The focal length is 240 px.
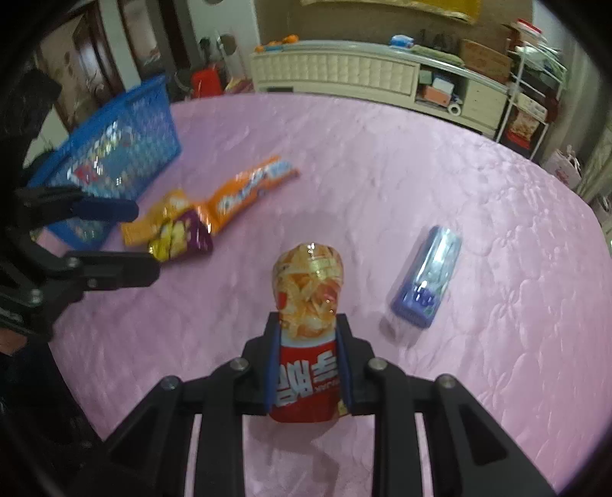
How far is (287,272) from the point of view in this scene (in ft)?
0.37

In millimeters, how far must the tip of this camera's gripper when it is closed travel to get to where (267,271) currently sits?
61

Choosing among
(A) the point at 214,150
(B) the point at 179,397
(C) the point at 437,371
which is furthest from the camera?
(A) the point at 214,150

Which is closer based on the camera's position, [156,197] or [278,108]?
[156,197]

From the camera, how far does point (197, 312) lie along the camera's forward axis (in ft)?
0.52

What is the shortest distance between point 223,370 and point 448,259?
6.02 inches

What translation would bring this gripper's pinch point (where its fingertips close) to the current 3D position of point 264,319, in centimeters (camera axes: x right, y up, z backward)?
(-3.0, -0.4, -2.5)

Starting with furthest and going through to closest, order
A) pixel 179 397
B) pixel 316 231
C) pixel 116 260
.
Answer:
pixel 316 231 → pixel 116 260 → pixel 179 397

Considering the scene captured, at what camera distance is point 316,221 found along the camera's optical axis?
194 mm

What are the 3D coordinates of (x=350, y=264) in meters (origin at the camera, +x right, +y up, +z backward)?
(0.032, -0.004, -0.171)

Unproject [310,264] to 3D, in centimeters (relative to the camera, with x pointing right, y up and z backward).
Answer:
(0.1, -0.2, -11.2)

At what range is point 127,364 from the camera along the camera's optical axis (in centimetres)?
13.6

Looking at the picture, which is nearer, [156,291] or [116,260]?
[116,260]

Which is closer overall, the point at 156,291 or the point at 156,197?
the point at 156,291

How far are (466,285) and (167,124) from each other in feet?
1.25

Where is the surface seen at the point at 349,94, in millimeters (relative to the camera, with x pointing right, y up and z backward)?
(269, 1051, -1198)

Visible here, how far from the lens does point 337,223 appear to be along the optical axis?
19.1cm

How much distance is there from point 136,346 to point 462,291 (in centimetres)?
26.4

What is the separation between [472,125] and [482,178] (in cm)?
134.6

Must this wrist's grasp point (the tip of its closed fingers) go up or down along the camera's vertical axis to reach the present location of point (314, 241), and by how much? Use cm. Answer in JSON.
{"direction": "up", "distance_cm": 5.1}

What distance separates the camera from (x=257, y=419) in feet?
0.39

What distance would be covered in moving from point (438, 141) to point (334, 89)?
132.6 centimetres

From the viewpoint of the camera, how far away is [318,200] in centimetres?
20.7

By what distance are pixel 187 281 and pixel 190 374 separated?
75mm

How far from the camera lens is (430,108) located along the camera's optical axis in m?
1.05

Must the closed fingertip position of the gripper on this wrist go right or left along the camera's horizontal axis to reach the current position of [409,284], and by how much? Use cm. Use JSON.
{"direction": "right", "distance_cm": 6.4}

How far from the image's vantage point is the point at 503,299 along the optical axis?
141 mm
